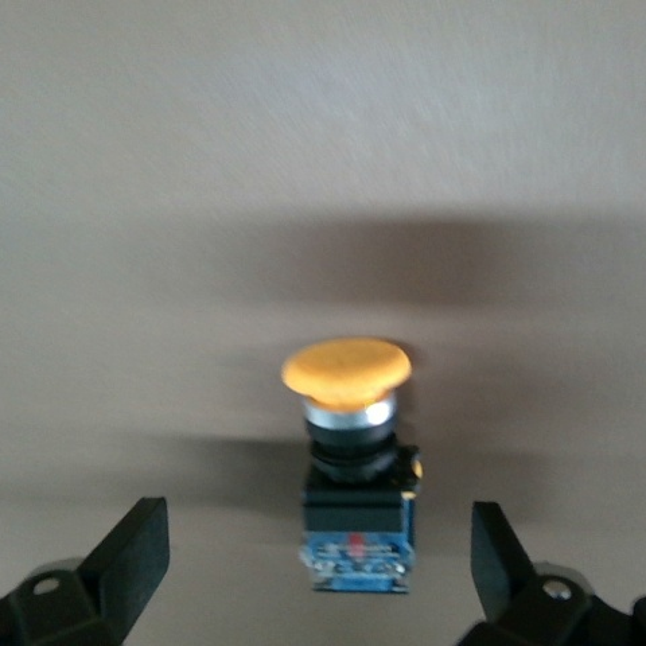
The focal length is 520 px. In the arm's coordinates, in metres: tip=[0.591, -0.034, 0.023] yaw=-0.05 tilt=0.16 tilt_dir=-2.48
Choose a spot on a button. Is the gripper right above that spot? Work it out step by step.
Button: pixel (351, 466)
Going straight down, the gripper lands at: (324, 513)
Gap right in the picture ≈ 0.008 m
Gap up in the picture ≈ 0.015 m
Picture right, in the arm's axes = (cos(yaw), sin(yaw)) = (cos(-0.05), sin(-0.05)) = (0.999, -0.050)
Picture up, in the arm's axes = (-sin(yaw), cos(yaw)) = (0.050, 0.999)
Move = gap right * picture right + gap up * picture up = 0.008 * (0.999, -0.050) + 0.015 * (0.050, 0.999) = (0.009, 0.015) m
Target = tip + move = (0.591, -0.034) + (0.009, 0.015) = (0.600, -0.019) m
Length of the move = sqrt(0.009^2 + 0.015^2) = 0.017 m
Lined up (within 0.02 m)? 0.017 < 0.02, so yes
